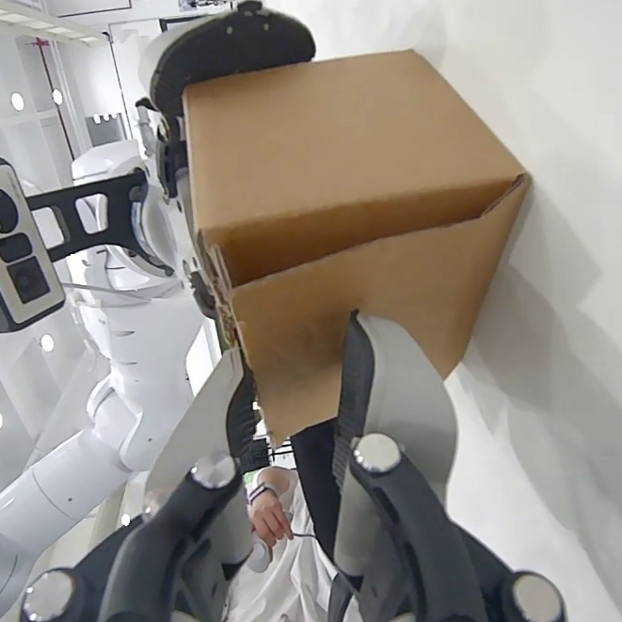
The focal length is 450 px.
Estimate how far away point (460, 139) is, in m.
0.113
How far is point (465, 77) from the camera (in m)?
0.123
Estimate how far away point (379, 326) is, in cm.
11.0
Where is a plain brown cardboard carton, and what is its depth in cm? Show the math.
Pixel: (347, 184)
Edges: (207, 271), (525, 173)
Size in the image = √((525 - 207)² + (271 - 173)²) = 333 px
Physical size ≈ 7.8 cm
Depth = focal length · physical size / size in the image = 450 · 7.8 / 333 = 10.5 cm
